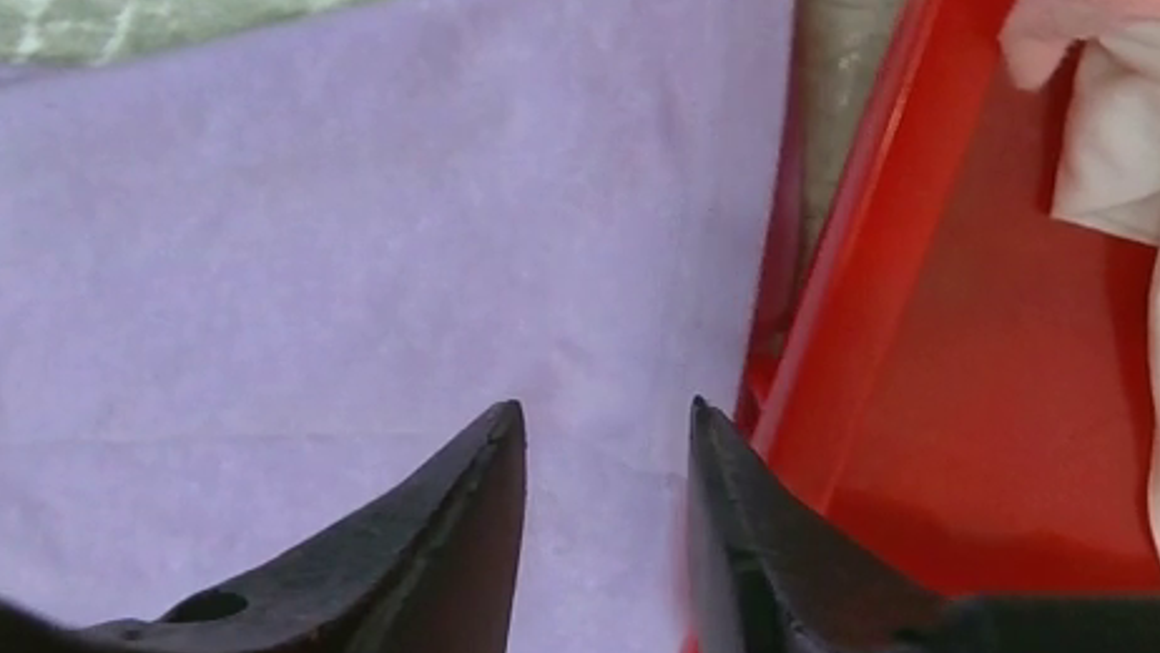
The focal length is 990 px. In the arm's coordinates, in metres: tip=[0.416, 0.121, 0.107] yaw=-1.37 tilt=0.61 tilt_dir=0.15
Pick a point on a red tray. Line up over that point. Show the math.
Red tray: pixel (922, 209)
Spot straight below the gripper: (606, 281)
Gap right in the picture ~ 0.051 m
Gap up in the picture ~ 0.030 m
Picture right, in the arm's axes = (cos(yaw), sin(yaw)) = (cos(-1.37), sin(-1.37)) = (0.199, -0.980)
Picture up, in the arm's axes = (-sin(yaw), cos(yaw)) = (0.980, 0.199)
Move = gap right * picture right + gap up * picture up = 0.051 * (0.199, -0.980) + 0.030 * (0.980, 0.199) = (0.040, -0.044) m
Goal = tip + move = (0.416, 0.121) + (0.040, -0.044) = (0.456, 0.077) m
Distance to move = sqrt(0.040**2 + (-0.044)**2) = 0.059 m
Lined up already (within 0.02 m)? 0.059 >= 0.02, so no
